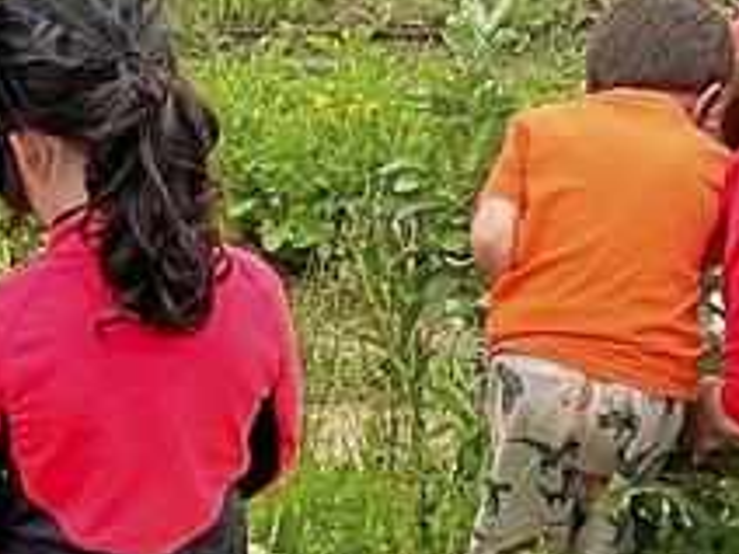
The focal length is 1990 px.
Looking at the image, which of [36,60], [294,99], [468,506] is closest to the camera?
[36,60]

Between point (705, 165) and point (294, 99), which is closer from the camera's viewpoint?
point (705, 165)

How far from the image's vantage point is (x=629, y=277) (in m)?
2.61

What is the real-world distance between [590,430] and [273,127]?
205cm

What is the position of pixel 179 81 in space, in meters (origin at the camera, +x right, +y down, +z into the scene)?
(-0.18, -0.18, 1.88)

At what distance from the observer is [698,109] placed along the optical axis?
272 centimetres

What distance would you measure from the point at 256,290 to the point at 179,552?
0.28 meters

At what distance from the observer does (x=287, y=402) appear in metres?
2.13

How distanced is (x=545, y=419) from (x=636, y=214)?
0.29 meters

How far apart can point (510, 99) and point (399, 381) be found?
0.47 metres

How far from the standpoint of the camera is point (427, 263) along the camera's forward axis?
3.09 metres

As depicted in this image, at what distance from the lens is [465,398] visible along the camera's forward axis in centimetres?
299

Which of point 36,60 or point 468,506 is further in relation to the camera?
point 468,506

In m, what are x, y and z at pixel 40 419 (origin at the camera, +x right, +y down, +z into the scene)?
(-0.32, 0.14, 1.93)

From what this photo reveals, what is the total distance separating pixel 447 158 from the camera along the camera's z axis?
10.2ft

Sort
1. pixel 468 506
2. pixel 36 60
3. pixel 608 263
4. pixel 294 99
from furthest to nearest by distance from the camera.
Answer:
pixel 294 99, pixel 468 506, pixel 608 263, pixel 36 60

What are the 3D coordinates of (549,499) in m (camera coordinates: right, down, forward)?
(0.24, 0.30, 2.71)

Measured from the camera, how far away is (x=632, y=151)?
8.52 ft

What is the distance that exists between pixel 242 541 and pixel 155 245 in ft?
1.47

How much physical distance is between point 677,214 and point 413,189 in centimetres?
59

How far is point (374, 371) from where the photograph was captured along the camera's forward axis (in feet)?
10.7

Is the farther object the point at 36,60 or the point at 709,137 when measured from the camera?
the point at 709,137

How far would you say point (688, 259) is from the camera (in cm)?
262
